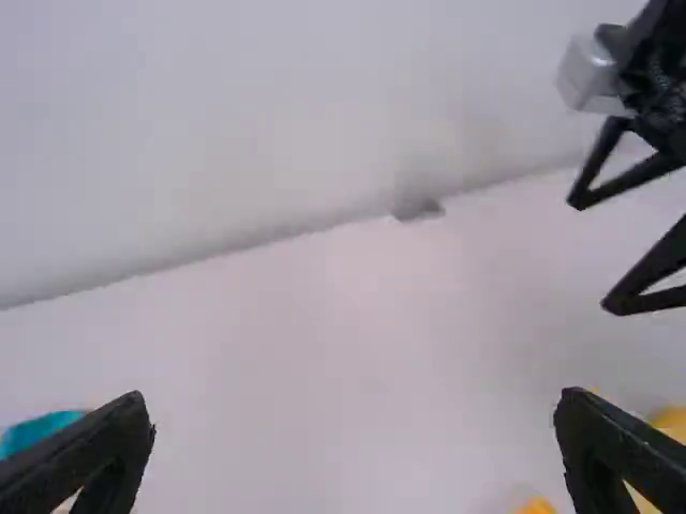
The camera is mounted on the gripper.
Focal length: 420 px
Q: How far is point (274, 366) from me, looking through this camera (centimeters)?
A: Around 37.0 cm.
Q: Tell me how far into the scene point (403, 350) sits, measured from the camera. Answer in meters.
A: 0.372 m from the camera.
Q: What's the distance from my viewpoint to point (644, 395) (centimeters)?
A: I'd say 31.9 cm.
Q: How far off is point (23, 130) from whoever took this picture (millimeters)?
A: 392 mm, roughly.
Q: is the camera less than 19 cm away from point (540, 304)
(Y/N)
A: N
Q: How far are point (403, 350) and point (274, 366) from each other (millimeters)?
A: The distance is about 115 mm.
